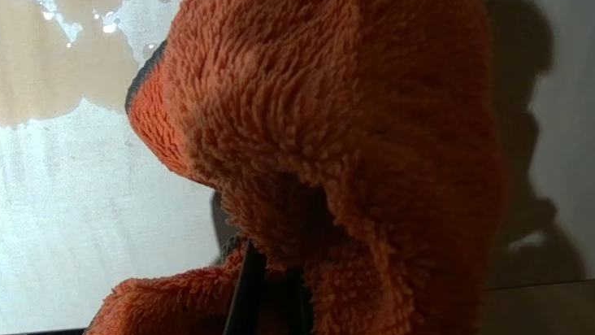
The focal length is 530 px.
distance from camera to the brownish spill at pixel (27,71)? No need to be exact. Looks like 21 centimetres.
From the camera, how far is the point at (76,28)? No need to be exact. I'd say 20 centimetres.
Check whether the point at (7,107) lies at a greater depth than the point at (57,303). (yes/no) No.
Can you tell how far the point at (528,32) is from the camera? No need to be exact. Depth: 22 centimetres.
Distance from camera to the point at (34,115): does it exceed 10 centimetres? (yes/no) Yes.
Need depth of the point at (579,101) from the camera. No need to be exact. 23 centimetres or so.
